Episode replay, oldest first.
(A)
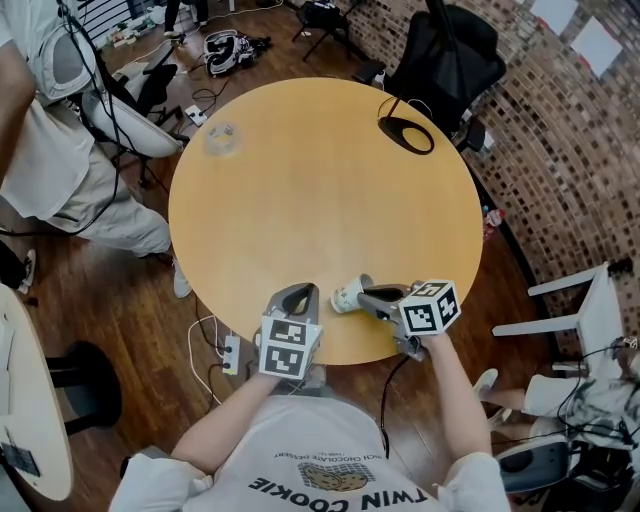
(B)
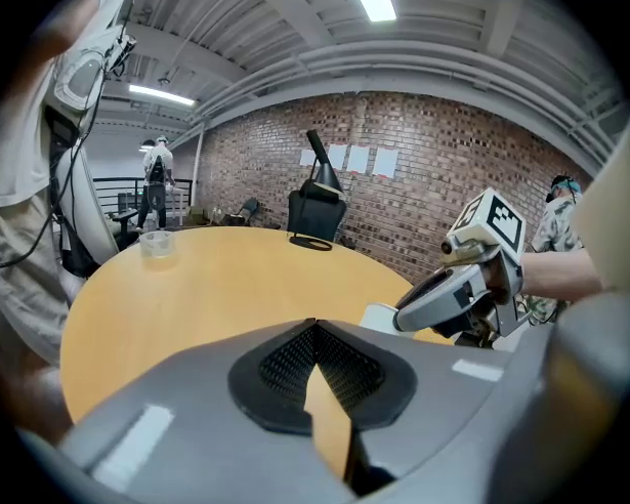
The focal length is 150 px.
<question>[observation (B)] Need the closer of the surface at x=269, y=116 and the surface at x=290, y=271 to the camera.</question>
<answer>surface at x=290, y=271</answer>
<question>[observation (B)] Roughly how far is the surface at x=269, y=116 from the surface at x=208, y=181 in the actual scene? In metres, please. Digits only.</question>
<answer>2.19</answer>
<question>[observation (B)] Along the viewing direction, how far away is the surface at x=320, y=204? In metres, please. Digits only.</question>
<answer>1.32</answer>
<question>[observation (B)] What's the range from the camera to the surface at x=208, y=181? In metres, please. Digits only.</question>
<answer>3.05</answer>
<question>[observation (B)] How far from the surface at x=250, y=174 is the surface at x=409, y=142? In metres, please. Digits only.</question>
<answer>2.34</answer>
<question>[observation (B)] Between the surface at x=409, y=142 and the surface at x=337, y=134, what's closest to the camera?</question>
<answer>surface at x=409, y=142</answer>
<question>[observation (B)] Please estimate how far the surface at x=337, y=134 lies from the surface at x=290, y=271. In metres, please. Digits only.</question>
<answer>1.82</answer>
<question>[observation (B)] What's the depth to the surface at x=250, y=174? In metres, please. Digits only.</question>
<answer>2.33</answer>
